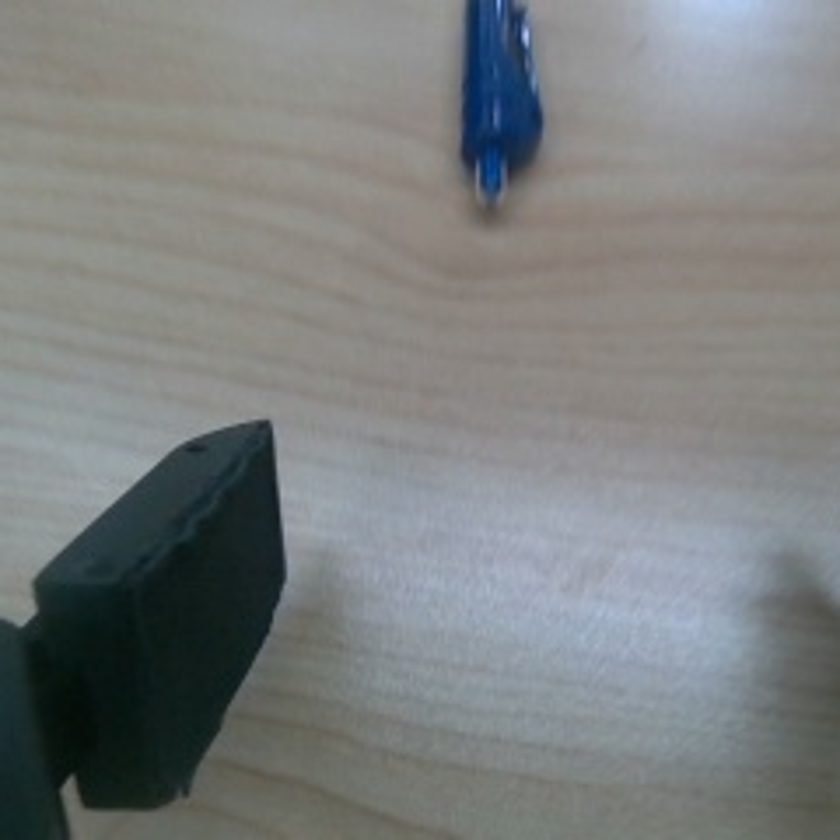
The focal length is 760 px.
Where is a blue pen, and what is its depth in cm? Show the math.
Location: (502, 92)
Edge pixels: (463, 103), (537, 103)
Span in pixels = 537 - 463 = 74 px
Actual span: about 1.5 cm
Depth = focal length * actual span / span in pixels = 760 * 1.5 / 74 = 15.4 cm
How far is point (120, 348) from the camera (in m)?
0.130
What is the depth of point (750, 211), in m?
0.146
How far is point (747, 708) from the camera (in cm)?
10.2
